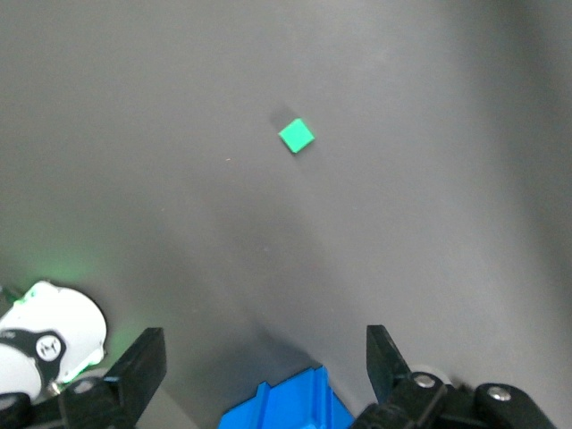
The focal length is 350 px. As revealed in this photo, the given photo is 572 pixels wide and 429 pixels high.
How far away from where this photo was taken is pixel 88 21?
50.6 centimetres

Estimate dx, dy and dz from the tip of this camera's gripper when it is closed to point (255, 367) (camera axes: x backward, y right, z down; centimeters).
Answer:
(-49.2, -5.4, 22.2)

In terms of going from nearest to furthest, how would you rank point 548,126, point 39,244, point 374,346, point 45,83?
point 374,346 < point 548,126 < point 45,83 < point 39,244

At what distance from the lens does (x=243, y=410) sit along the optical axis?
645 millimetres

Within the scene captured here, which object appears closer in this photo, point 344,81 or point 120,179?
point 344,81

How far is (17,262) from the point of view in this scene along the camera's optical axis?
64.3cm

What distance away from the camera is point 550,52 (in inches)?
17.89

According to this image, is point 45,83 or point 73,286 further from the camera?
point 73,286

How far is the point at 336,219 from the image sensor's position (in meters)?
0.554

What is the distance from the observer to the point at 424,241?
54.9cm

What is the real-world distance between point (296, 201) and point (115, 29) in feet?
1.210

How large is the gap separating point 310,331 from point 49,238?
500 mm

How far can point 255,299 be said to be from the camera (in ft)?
2.011

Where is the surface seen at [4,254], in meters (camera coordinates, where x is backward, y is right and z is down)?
(-0.641, -0.530, 0.067)

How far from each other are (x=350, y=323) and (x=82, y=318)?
483 mm

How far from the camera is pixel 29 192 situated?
23.54 inches

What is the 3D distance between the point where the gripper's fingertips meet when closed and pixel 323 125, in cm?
40.8

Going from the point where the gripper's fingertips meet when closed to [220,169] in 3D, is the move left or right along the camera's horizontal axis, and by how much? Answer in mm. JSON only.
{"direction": "left", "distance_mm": 98}

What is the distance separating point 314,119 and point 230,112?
0.418 feet

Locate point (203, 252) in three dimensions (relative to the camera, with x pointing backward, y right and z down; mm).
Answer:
(-596, -147, 59)

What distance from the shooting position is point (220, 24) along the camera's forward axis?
1.602 feet

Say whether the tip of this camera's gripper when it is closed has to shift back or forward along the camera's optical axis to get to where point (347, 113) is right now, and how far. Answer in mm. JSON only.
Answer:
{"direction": "forward", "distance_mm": 341}

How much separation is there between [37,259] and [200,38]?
49.8 cm

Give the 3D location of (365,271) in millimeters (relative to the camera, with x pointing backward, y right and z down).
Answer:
(-575, 127, 88)

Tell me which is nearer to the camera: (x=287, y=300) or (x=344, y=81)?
(x=344, y=81)

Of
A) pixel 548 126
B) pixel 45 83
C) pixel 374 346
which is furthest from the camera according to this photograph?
pixel 45 83

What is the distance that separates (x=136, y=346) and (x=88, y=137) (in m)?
0.532
